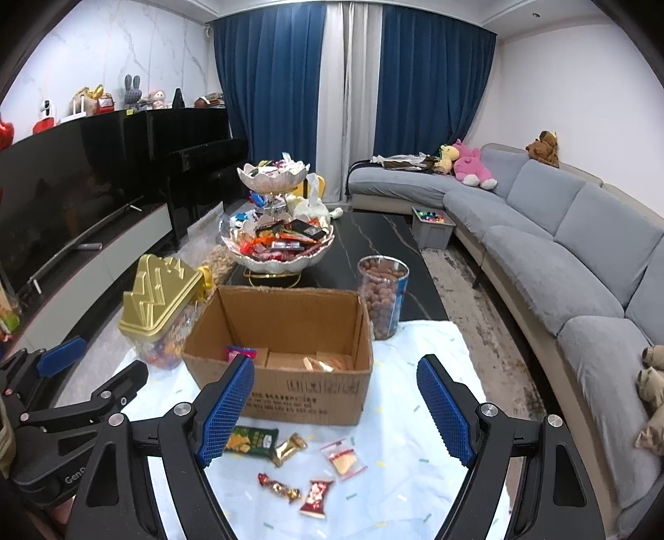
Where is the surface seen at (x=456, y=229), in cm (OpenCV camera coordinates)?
(83.8, -39.4, 161.7)

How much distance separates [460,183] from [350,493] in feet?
7.462

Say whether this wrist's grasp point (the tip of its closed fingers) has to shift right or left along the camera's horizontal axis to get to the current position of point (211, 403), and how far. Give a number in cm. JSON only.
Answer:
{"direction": "left", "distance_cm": 4.7}

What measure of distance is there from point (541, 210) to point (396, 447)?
180.3cm

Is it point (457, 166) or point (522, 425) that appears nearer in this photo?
point (522, 425)

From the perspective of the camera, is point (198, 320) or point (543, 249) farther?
point (543, 249)

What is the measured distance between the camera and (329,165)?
2381 millimetres

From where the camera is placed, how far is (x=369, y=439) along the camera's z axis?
33.1cm

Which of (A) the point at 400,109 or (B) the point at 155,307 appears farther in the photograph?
(A) the point at 400,109

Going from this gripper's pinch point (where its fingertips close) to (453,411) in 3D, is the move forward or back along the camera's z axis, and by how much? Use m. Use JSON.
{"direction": "back", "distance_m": 0.051}

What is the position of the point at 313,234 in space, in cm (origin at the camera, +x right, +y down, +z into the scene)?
(-5.6, -12.8, 62.1)

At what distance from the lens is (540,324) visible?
735 millimetres

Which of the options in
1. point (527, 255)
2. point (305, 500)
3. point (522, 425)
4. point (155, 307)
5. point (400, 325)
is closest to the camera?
point (522, 425)

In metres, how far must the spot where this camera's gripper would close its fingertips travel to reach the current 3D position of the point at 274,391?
0.198

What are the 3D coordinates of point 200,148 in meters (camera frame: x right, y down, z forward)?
(-1.001, -1.010, 1.497)

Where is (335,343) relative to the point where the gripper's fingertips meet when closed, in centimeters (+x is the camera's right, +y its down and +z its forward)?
(-0.3, 6.4, 31.0)

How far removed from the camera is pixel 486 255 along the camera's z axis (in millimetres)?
1195

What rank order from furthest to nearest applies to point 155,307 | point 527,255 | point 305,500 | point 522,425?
point 527,255
point 155,307
point 305,500
point 522,425

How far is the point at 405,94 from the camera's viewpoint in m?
1.983

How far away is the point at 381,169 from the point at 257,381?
203.3 cm

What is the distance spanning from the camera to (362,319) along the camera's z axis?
1.186 ft

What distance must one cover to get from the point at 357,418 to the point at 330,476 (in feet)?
0.313

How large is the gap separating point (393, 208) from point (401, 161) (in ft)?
1.597

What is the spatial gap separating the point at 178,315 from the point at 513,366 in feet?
3.948

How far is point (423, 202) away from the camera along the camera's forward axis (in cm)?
181.4

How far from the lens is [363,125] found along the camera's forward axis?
2.231 metres

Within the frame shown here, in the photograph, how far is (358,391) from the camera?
0.924 feet
